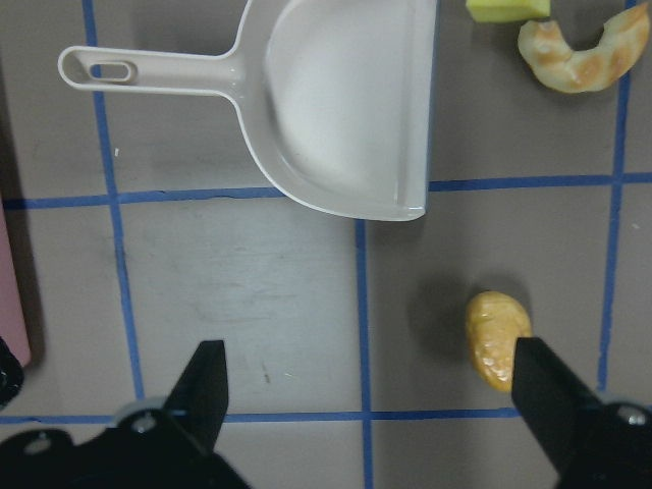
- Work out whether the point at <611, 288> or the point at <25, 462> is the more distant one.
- The point at <611, 288>
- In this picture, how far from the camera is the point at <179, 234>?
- 18 in
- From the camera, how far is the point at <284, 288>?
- 18 in
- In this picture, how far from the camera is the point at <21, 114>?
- 18 in
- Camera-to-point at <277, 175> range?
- 16 in
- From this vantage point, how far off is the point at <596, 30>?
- 16 in
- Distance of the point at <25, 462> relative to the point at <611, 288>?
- 19 in
